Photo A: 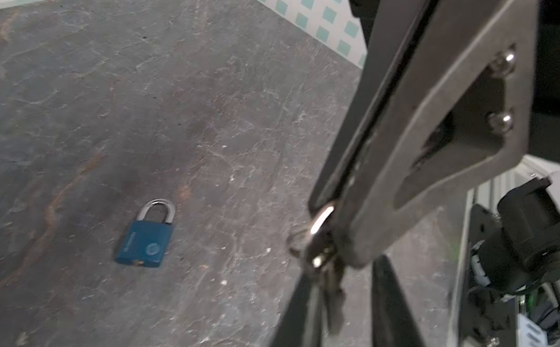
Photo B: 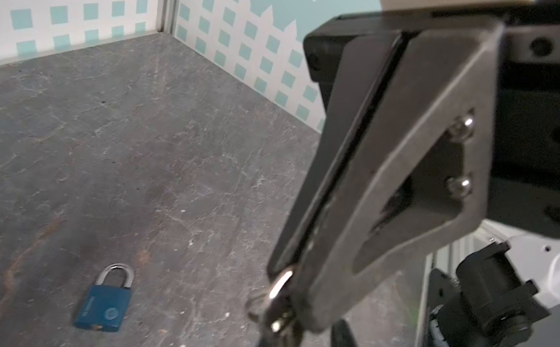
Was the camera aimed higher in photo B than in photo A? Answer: Yes.
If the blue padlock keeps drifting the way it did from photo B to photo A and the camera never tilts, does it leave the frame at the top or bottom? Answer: Top.
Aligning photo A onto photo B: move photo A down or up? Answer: Down.
